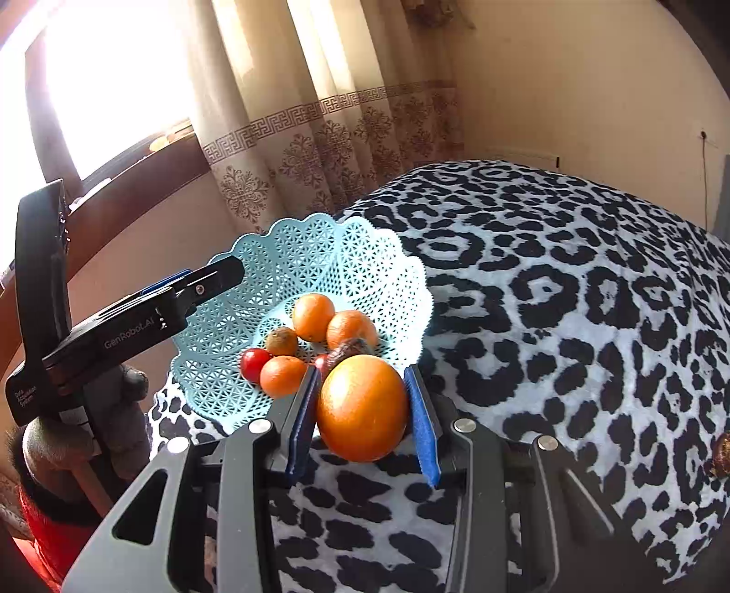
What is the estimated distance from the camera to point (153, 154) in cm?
43.2

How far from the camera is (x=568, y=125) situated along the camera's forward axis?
0.937 meters

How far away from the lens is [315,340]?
22.6 cm

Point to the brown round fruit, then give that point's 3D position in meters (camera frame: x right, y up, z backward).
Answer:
(282,341), at (-0.065, -0.033, -0.220)

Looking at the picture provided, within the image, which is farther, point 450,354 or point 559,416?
point 450,354

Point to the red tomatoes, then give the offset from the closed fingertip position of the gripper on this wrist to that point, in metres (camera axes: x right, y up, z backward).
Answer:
(253, 363), offset (-0.088, -0.013, -0.081)

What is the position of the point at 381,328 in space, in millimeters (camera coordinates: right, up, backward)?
(15, -23, -235)

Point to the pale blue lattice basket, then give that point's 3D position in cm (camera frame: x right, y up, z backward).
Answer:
(365,255), at (0.3, 4.3, -26.4)

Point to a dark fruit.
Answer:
(721,449)

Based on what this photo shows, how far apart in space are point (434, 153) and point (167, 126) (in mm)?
1159

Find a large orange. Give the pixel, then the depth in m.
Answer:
(363, 406), 0.093 m

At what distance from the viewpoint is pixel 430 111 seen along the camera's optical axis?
3.659 ft

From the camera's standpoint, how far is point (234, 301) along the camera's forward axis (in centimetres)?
26.1

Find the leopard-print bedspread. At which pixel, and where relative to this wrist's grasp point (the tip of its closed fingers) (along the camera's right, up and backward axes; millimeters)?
(570, 319), offset (178, 21, -64)

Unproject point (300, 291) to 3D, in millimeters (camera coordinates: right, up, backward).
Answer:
(-64, 10, -284)

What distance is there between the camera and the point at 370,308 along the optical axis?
25.4 centimetres

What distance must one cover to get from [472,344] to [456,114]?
62.22 inches

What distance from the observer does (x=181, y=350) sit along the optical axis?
0.196 m

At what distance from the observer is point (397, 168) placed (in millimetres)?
1007

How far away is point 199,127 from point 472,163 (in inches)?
22.53

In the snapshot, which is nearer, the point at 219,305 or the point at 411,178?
the point at 219,305

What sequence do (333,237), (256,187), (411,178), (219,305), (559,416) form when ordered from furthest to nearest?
(256,187) → (411,178) → (333,237) → (219,305) → (559,416)
